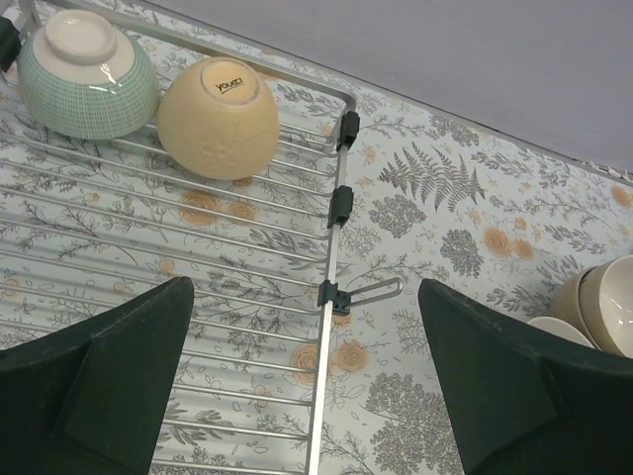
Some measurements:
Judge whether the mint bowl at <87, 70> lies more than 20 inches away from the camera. No.
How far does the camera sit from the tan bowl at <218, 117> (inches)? 11.9 inches.
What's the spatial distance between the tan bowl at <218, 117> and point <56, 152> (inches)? 6.7 inches.
